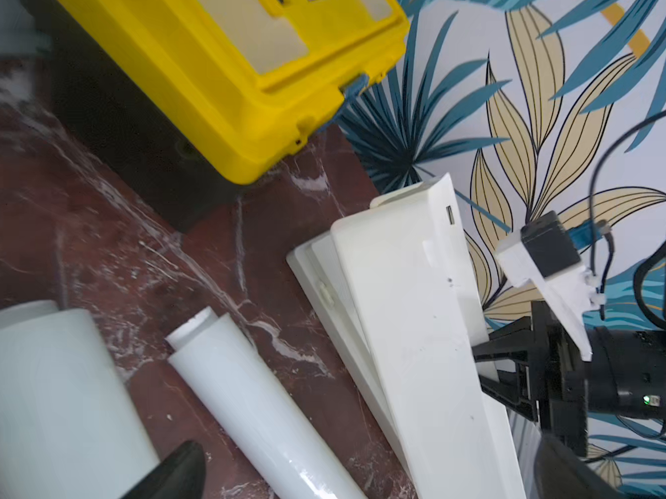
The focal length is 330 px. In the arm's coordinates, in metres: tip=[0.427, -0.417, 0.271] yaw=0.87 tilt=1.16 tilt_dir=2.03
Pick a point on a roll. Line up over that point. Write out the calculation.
Roll: at (218, 364)
Going straight down, the gripper lands at: (145, 464)
Gap right in the image ~ 0.019 m
Gap up in the image ~ 0.063 m
Image right, in the arm's axes = (cos(yaw), sin(yaw)) = (cos(0.87), sin(0.87)) = (0.645, 0.764)
Image up, in the arm's axes = (-sin(yaw), cos(yaw)) = (-0.764, 0.645)
Move = gap right * image right + gap up * image up = 0.019 * (0.645, 0.764) + 0.063 * (-0.764, 0.645) = (-0.036, 0.055) m
Goal = tip + move = (0.427, -0.417) + (-0.036, 0.055) = (0.391, -0.362) m
Length of the move = sqrt((-0.036)**2 + 0.055**2) = 0.066 m
Lined up before moving (within 0.02 m)? 0.066 >= 0.02, so no
